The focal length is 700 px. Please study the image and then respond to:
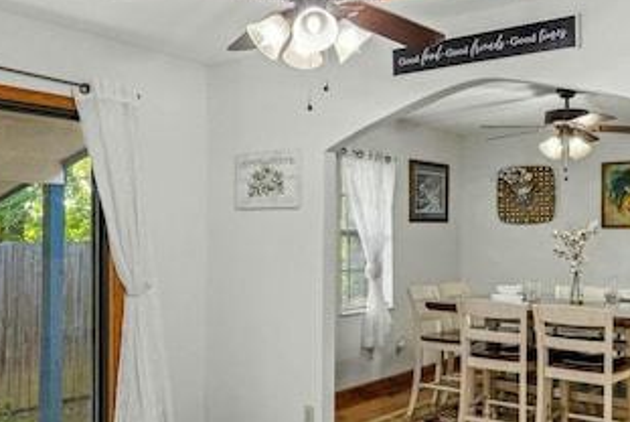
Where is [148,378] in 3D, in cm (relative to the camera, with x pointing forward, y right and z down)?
(389, -95, 95)

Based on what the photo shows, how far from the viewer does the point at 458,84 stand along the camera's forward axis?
3543mm

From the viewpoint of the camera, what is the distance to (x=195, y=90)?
14.7ft

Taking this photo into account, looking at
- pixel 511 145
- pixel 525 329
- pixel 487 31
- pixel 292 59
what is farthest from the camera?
pixel 511 145

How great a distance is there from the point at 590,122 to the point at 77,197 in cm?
347

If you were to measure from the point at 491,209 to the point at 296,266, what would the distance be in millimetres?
3658

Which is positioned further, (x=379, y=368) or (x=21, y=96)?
(x=379, y=368)

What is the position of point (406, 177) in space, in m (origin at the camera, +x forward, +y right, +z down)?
(6.53, 0.84, -0.30)

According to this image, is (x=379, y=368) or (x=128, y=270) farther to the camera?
(x=379, y=368)

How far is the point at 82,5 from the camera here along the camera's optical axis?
3381 millimetres

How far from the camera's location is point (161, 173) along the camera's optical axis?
4.23 metres

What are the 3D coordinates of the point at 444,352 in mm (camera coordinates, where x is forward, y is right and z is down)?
(5179, 962, 1054)

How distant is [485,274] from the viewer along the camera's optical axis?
23.5ft

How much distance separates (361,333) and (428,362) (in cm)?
96

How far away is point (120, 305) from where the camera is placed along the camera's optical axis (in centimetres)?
394

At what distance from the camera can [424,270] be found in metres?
6.79

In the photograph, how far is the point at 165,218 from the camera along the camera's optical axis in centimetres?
424

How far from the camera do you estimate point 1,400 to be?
3.48 m

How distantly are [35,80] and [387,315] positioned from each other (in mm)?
3650

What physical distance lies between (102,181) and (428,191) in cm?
379

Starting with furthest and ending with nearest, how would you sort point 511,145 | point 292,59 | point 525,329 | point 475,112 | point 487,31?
point 511,145, point 475,112, point 525,329, point 487,31, point 292,59

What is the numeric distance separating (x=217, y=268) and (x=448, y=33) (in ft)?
6.63

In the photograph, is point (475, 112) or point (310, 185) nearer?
point (310, 185)
